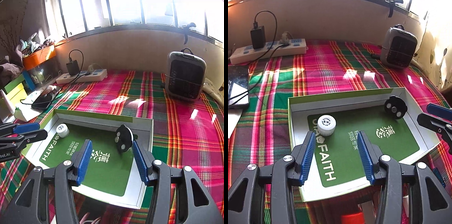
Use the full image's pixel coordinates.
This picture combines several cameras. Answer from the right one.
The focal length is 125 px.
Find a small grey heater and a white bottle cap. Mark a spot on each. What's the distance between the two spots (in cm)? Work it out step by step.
Small grey heater: at (398, 49), depth ~ 33.0 cm
White bottle cap: at (327, 125), depth ~ 17.9 cm
Offset in the image plane ~ 28.8 cm
Depth offset = 33.0 - 17.9 = 15.1 cm
Distance = sqrt(offset in the image plane**2 + depth offset**2) = sqrt(28.8**2 + 15.1**2) = 32.5 cm
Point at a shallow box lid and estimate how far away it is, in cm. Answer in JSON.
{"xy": [344, 95], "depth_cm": 21.2}
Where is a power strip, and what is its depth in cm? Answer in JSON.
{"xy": [277, 52], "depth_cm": 32.0}
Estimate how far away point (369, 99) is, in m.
0.236
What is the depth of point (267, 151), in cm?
15.4
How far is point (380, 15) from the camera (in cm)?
40.4
